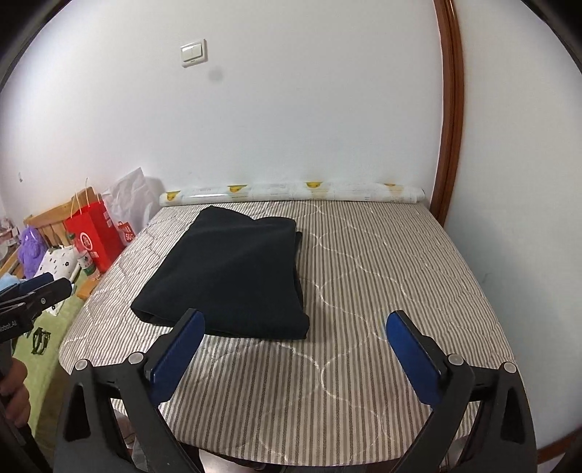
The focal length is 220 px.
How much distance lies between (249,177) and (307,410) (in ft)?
2.225

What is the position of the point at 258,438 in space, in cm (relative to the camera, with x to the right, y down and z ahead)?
(-4.5, 22.9, 19.4)

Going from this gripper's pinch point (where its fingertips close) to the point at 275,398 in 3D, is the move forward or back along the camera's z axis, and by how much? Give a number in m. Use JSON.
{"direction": "forward", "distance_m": 0.110}

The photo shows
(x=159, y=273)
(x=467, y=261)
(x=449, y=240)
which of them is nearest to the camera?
(x=159, y=273)

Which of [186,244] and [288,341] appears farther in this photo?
[186,244]

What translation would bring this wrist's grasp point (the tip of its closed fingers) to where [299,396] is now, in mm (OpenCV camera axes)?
(4, 155, 113)

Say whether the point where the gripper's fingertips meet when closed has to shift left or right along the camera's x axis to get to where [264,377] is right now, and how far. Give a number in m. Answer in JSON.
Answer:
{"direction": "left", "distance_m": 0.043}

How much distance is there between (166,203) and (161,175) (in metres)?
0.126

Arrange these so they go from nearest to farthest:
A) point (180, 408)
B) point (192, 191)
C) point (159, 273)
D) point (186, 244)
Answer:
point (180, 408) < point (159, 273) < point (186, 244) < point (192, 191)

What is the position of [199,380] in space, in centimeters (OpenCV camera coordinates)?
(-13.5, 18.7, 25.4)

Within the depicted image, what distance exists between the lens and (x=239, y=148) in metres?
0.660

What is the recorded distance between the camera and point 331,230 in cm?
54.7

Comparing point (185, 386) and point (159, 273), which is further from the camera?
point (159, 273)

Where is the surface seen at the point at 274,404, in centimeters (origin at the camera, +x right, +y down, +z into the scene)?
(-2.7, 19.9, 23.3)

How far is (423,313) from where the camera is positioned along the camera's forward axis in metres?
0.336

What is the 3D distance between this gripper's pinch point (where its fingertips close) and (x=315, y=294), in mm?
265

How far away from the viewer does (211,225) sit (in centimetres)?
51.0

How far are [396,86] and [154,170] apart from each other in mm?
894

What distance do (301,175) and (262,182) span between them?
134mm

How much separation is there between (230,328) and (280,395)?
0.366ft

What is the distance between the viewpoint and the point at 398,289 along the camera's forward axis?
0.385 m

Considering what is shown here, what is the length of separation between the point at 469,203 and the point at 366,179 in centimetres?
35.9

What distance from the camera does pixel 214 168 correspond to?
0.699m

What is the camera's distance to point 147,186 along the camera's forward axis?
680mm

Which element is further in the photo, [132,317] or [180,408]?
[132,317]

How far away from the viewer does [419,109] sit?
0.543 m

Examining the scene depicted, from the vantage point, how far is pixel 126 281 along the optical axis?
1.370 ft
